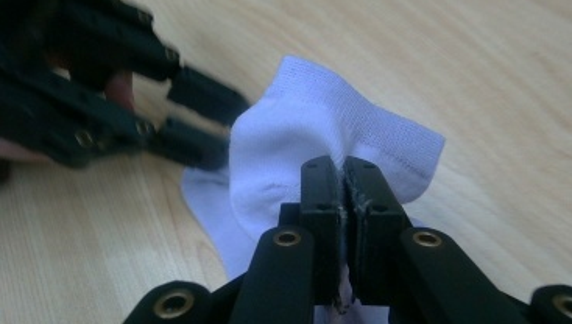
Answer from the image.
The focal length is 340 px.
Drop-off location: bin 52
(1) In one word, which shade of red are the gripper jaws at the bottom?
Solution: Black
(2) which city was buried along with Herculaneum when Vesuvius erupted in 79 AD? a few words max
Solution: Pompeii
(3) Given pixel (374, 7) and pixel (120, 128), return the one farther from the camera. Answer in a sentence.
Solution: Given pixel (374, 7) and pixel (120, 128), the farther one from the lens is pixel (374, 7).
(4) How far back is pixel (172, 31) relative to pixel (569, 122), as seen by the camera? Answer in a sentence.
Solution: From the viewpoint, pixel (172, 31) is farther than pixel (569, 122) by approximately 0.085 m.
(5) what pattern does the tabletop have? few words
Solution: Light wood grain
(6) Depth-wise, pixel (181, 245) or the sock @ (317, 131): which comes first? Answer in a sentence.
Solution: Of the two, pixel (181, 245) and the sock @ (317, 131), the one nearest the camera is the sock @ (317, 131).
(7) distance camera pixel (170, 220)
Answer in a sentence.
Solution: In camera coordinates, pixel (170, 220) has a depth of 0.184 m.
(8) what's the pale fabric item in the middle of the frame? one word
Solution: Sock
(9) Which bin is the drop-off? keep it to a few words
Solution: Bin 52
